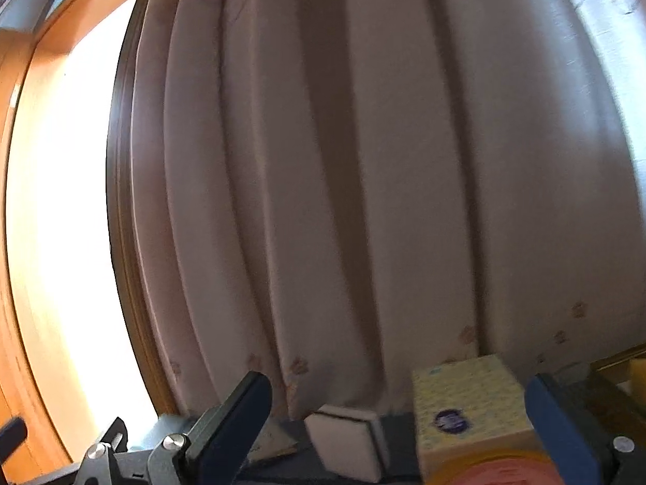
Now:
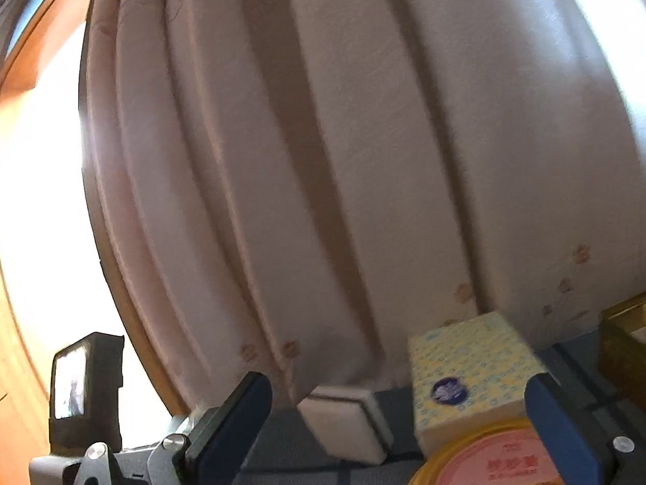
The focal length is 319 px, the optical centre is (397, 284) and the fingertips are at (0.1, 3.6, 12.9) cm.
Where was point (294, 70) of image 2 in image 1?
[341, 102]
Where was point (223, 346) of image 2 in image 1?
[231, 355]
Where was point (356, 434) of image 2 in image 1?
[358, 452]
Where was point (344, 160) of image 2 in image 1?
[377, 197]
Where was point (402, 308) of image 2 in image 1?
[410, 341]
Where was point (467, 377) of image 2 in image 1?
[467, 410]
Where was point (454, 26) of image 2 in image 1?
[493, 88]
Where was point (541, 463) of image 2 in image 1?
out of view
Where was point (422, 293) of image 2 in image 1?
[430, 330]
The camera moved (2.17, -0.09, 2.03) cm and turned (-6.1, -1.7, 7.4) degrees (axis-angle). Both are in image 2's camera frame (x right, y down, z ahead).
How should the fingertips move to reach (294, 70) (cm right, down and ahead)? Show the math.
Match in image 1: (341, 102)
Lens distortion: too large to triangulate
Depth ≈ 21.2 cm
Right of the camera ≈ -8.6 cm
Down from the camera ≈ -17.9 cm
Offset = (right, down, depth) − fingertips = (-8.6, -17.9, 21.2) − (0.1, 3.6, 12.9) = (-8.7, -21.5, 8.3) cm
Between the fingers? no
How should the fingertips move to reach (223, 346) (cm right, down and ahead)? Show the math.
Match in image 1: (231, 355)
Lens distortion: too large to triangulate
Depth ≈ 28.2 cm
Right of the camera ≈ -17.5 cm
Down from the camera ≈ 6.2 cm
Offset = (right, down, depth) − fingertips = (-17.5, 6.2, 28.2) − (0.1, 3.6, 12.9) = (-17.6, 2.6, 15.3) cm
Between the fingers? no
